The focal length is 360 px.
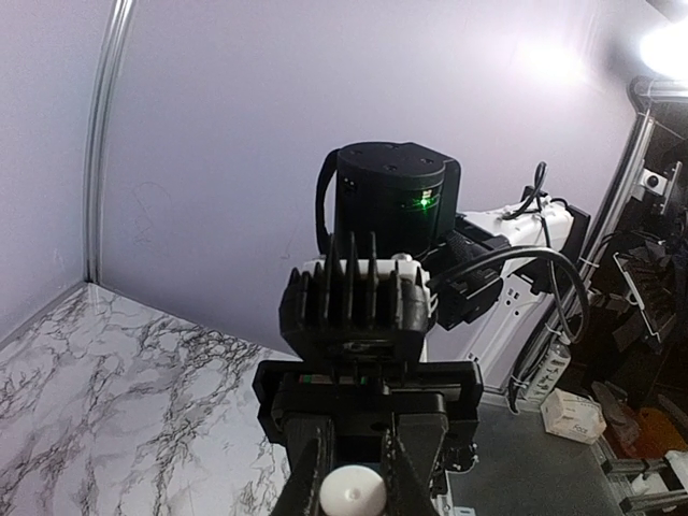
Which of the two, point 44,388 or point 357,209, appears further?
point 44,388

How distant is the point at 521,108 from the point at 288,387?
604mm

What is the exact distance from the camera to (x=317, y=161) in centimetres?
60.6

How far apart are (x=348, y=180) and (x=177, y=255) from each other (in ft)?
2.06

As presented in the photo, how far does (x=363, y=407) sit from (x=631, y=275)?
0.66 meters

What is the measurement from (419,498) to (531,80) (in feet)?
2.17

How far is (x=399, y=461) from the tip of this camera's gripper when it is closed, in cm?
1.8

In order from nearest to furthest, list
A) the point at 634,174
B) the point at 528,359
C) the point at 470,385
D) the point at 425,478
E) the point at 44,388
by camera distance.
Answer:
the point at 425,478 → the point at 470,385 → the point at 44,388 → the point at 634,174 → the point at 528,359

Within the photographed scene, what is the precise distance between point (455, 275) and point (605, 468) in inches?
29.99

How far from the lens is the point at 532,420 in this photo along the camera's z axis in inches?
27.65

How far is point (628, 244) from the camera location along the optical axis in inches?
22.59

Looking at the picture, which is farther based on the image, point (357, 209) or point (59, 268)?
point (59, 268)

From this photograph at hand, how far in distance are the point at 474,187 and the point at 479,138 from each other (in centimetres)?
8.8

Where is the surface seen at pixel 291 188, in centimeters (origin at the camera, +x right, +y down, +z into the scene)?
(-10.4, -13.5, 62.6)

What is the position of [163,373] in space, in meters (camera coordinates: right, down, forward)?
(-0.314, 0.182, 0.539)

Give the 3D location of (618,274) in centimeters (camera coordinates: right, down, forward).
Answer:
(56.2, 1.9, 62.1)

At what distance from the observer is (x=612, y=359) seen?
117.3cm

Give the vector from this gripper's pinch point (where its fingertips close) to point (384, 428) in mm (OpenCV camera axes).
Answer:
(13, 14, 47)

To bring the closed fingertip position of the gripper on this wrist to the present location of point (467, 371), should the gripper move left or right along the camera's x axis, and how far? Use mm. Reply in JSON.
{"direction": "right", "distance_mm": 49}

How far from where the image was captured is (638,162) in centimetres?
53.2

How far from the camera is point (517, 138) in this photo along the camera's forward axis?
1.848ft

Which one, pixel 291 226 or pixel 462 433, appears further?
pixel 291 226

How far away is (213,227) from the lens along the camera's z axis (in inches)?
26.07

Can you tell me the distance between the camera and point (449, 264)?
22.1cm

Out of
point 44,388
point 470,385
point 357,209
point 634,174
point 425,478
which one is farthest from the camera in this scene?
point 634,174

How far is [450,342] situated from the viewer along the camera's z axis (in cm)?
71.4

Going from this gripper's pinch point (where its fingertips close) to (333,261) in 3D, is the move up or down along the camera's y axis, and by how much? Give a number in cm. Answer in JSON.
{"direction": "up", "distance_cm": 5.4}
